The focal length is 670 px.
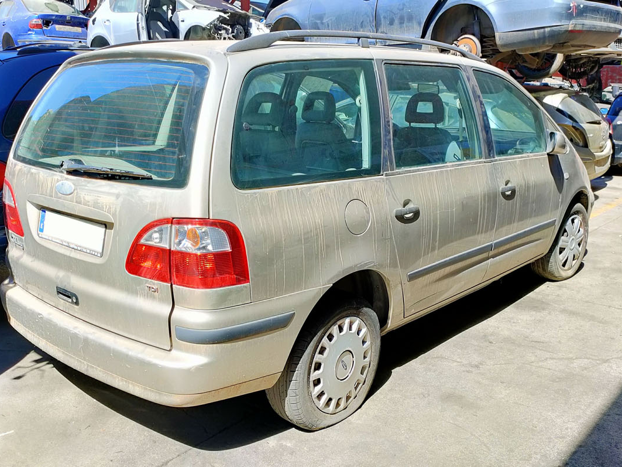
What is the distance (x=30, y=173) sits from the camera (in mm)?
3149

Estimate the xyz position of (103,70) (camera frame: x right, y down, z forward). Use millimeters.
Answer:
(-989, -775, 3147)

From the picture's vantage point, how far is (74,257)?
113 inches

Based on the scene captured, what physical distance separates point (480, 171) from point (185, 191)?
199 centimetres

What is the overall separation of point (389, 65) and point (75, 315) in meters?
1.96

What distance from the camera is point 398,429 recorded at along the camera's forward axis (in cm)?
320

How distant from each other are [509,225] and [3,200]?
2966 millimetres

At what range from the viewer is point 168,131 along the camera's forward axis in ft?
8.84

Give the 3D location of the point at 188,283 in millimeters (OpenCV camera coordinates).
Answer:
(-470, 193, 2536)

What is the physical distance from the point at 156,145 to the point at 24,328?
1.20m

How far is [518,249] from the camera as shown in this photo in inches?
173

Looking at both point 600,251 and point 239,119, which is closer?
point 239,119

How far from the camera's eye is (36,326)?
3080 mm

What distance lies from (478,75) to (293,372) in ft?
7.44

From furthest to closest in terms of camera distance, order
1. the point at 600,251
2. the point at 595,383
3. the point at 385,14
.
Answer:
the point at 385,14 → the point at 600,251 → the point at 595,383

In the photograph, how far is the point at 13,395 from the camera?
11.2ft

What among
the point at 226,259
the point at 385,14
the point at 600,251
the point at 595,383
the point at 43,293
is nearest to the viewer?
the point at 226,259

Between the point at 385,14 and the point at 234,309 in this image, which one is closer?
the point at 234,309

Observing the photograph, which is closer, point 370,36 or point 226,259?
point 226,259

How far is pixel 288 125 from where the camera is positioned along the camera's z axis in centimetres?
289

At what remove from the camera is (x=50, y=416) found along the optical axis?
3.22 m

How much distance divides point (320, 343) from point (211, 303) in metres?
0.69

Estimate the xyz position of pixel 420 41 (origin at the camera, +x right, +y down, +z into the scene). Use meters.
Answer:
(0.62, -1.08, 3.78)
